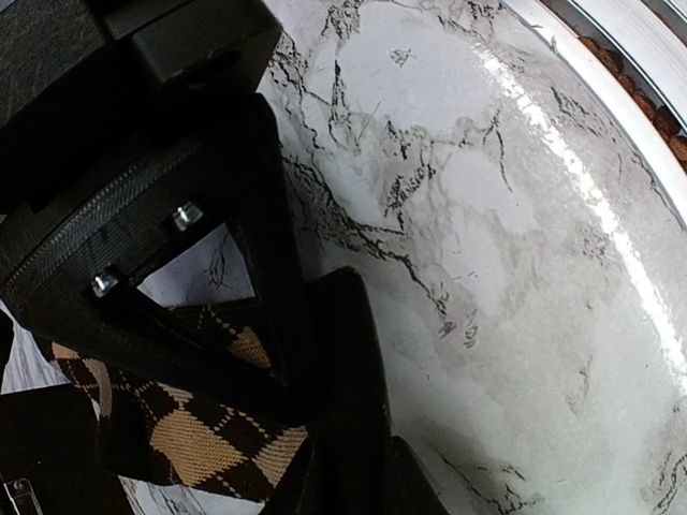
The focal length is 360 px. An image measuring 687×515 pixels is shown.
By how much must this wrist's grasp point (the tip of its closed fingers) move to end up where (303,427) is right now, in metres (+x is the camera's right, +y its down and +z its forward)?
(-0.015, -0.003, 0.010)

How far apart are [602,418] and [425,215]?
0.07 m

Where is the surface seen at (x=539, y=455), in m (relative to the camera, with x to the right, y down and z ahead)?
(0.049, 0.050, 0.077)

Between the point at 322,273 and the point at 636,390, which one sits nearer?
the point at 636,390

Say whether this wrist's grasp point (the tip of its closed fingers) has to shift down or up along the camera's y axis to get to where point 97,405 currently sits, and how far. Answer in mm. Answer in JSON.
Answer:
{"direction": "down", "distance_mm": 35}

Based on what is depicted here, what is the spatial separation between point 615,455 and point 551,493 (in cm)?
2.0

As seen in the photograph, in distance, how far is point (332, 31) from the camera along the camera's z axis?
0.11 m

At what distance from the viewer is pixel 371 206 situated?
9.9 cm

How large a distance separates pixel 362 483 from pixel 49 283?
0.09 meters

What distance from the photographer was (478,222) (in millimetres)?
87

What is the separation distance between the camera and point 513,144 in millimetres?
82

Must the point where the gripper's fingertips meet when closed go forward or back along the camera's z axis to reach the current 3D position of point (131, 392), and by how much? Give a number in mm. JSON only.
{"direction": "forward", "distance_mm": 48}

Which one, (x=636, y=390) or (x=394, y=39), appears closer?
(x=636, y=390)

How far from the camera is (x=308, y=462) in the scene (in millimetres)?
77

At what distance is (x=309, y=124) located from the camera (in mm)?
109

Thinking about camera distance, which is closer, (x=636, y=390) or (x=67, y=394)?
(x=636, y=390)

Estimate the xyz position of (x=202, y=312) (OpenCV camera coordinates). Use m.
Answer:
(-0.052, 0.017, 0.119)

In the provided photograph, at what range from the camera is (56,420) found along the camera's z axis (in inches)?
6.09

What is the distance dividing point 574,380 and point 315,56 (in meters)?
0.12

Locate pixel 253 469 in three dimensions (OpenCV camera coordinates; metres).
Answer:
(-0.034, 0.073, 0.112)

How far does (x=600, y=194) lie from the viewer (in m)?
0.07

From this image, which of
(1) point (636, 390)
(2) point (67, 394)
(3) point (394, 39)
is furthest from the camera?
(2) point (67, 394)

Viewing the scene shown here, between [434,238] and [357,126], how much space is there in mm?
40

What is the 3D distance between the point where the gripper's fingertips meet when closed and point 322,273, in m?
0.05

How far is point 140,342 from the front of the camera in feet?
0.21

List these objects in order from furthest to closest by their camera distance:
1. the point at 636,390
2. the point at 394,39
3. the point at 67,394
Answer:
1. the point at 67,394
2. the point at 394,39
3. the point at 636,390

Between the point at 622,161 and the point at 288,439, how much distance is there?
12.5cm
